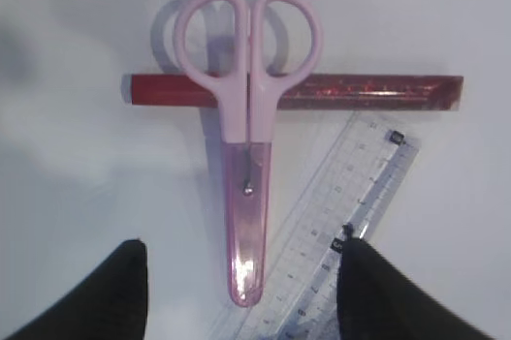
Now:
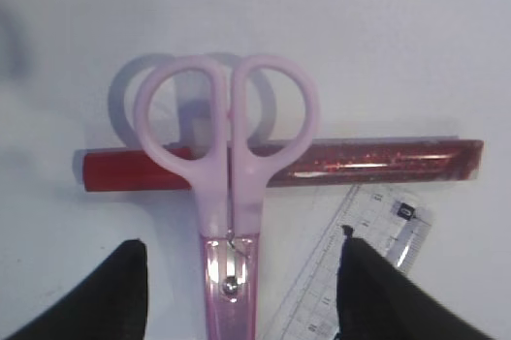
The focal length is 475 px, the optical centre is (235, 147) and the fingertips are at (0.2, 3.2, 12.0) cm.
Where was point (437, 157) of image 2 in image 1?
[424, 87]
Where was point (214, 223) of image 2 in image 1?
[234, 131]
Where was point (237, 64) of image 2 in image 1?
out of view
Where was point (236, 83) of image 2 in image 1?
[255, 11]
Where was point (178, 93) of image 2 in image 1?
[208, 30]
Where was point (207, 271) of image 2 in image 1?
[228, 174]
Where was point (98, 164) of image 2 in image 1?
[142, 81]
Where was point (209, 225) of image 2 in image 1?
[230, 133]
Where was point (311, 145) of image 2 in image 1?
[317, 74]
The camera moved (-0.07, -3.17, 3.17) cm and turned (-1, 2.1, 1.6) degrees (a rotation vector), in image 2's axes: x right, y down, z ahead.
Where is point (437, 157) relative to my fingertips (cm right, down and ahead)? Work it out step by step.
Match in image 1: (424, 87)
Lens distortion: small
Corrected for the turn = (424, 87) rotated by (1, -2.1, -1.6) degrees = (403, 74)
Disparity in y = 74 − 157 = -83 px
Pixels from centre = 74 − 147 = -73 px
Depth = (focal length × move down − pixels from centre × move ahead) / disparity = (475 × (-3.17) − (-73) × 3.17) / (-83) = (-1505.75 − (-231.41)) / (-83) = -1274.34 / (-83) = 15.4 cm
Right of the camera = (x − centre x) × depth / focal length = (437 − 235) × 15.4 / 475 = 6.5 cm
Down from the camera = (y − centre y) × depth / focal length = (157 − 147) × 15.4 / 475 = 0.3 cm
Offset = (right, down, depth) − fingertips = (6.5, 0.3, 15.4) − (0.2, 3.2, 12.0) = (6.3, -2.9, 3.4) cm
Would closing now pinch that exact spot? no
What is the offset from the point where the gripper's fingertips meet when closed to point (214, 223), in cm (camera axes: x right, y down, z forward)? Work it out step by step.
Match in image 1: (234, 131)
Lens distortion: small
Corrected for the turn = (234, 131) rotated by (1, -2.1, -1.6) degrees = (216, 123)
Disparity in y = 123 − 223 = -100 px
Pixels from centre = 123 − 147 = -24 px
Depth = (focal length × move down − pixels from centre × move ahead) / disparity = (475 × (-3.17) − (-24) × 3.17) / (-100) = (-1505.75 − (-76.08)) / (-100) = -1429.67 / (-100) = 14.3 cm
Right of the camera = (x − centre x) × depth / focal length = (214 − 235) × 14.3 / 475 = -0.6 cm
Down from the camera = (y − centre y) × depth / focal length = (223 − 147) × 14.3 / 475 = 2.3 cm
Offset = (right, down, depth) − fingertips = (-0.6, 2.3, 14.3) − (0.2, 3.2, 12.0) = (-0.8, -0.9, 2.3) cm
Would closing now pinch that exact spot? no
